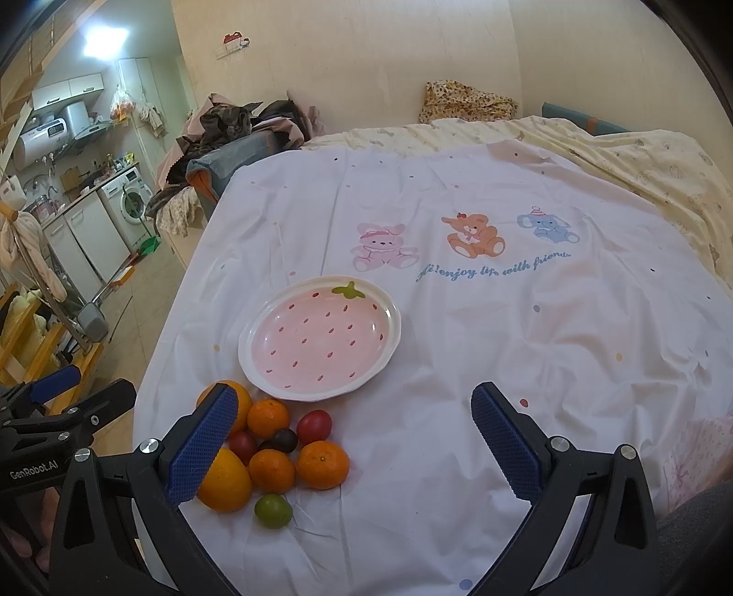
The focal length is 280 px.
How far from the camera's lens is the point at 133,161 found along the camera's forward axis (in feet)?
6.400

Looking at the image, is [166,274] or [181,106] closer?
[166,274]

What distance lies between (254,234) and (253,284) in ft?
0.488

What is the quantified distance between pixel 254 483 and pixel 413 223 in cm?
47.6

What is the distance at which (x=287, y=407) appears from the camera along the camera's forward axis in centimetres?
27.6

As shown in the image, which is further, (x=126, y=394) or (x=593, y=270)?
(x=593, y=270)

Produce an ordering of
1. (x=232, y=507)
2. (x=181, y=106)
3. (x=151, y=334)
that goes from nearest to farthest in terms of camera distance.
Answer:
(x=232, y=507), (x=151, y=334), (x=181, y=106)

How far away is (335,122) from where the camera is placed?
1.366m

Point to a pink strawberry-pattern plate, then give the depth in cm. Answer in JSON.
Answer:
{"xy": [387, 339], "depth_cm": 31.2}

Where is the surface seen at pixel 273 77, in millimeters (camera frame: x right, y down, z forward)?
(-469, -1303, 1178)

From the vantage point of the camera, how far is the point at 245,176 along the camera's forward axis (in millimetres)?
600

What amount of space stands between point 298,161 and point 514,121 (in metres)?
1.049

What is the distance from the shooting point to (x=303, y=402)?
0.916 ft

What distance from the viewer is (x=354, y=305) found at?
0.379 meters

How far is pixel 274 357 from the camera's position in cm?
33.4

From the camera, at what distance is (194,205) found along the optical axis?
75.7 cm

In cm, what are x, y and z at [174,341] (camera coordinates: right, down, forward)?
(-26.2, 5.3, 34.7)

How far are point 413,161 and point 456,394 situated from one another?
72.2 cm

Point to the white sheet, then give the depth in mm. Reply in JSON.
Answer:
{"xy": [504, 330], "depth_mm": 295}
